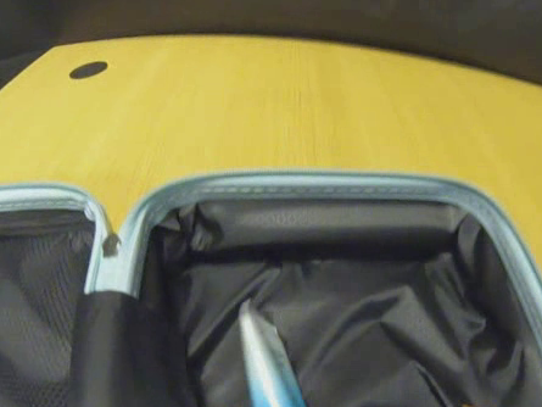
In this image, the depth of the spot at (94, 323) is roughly 0.157 metres.
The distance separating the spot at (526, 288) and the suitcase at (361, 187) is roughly 0.117 metres.
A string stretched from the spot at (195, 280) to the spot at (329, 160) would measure 0.185 metres.
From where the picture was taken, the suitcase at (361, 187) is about 0.222 metres away.
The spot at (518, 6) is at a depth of 0.470 metres.
